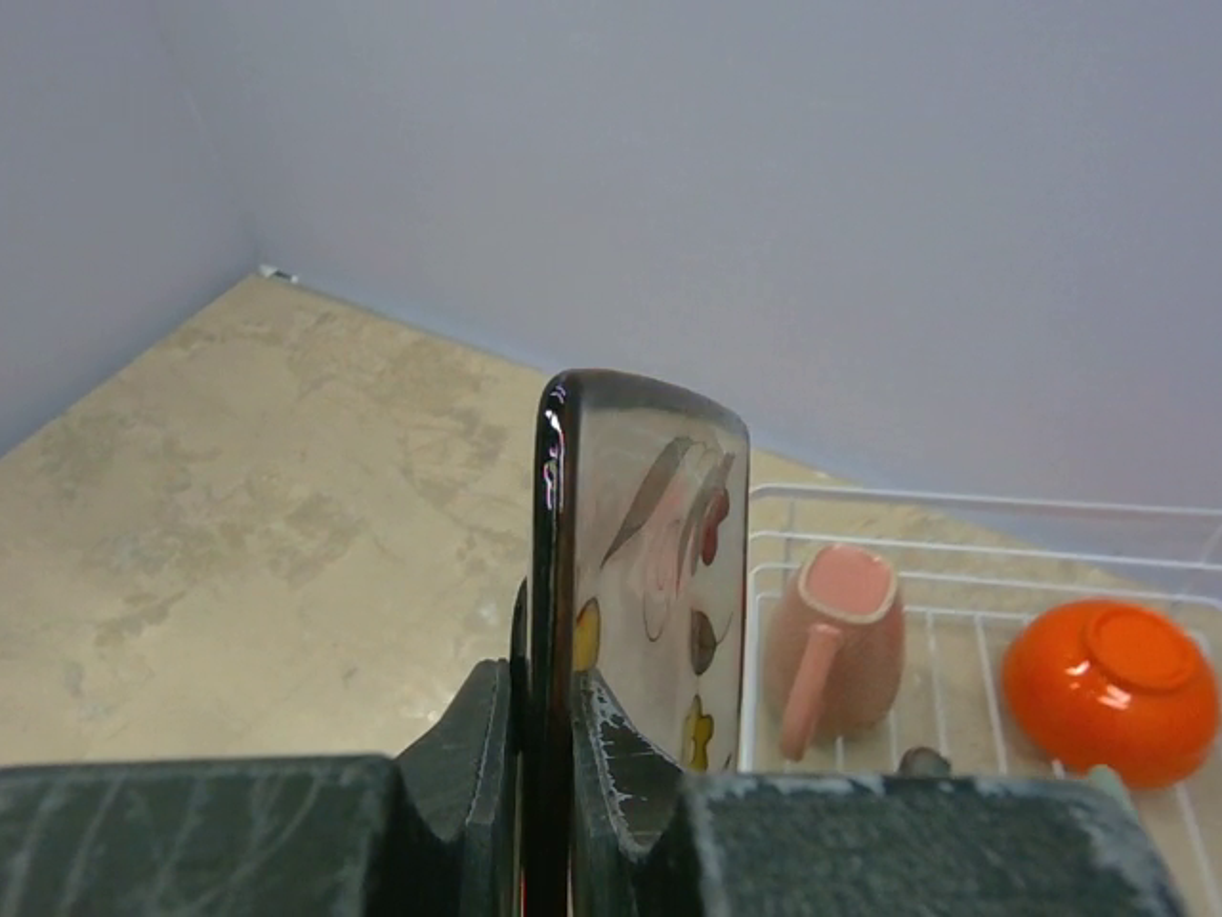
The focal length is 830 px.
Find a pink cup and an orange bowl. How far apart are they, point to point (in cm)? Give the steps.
Pink cup: pixel (831, 658), depth ≈ 43.5 cm
Orange bowl: pixel (1112, 702), depth ≈ 43.9 cm
Gap across the image ≈ 15.5 cm
Depth gap = 43.9 - 43.5 = 0.4 cm
Straight-line distance = √(gap across the image² + depth gap²) = √(15.5² + 0.4²) = 15.5 cm
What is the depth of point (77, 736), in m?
0.586
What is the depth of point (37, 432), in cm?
83.0
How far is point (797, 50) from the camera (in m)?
0.472
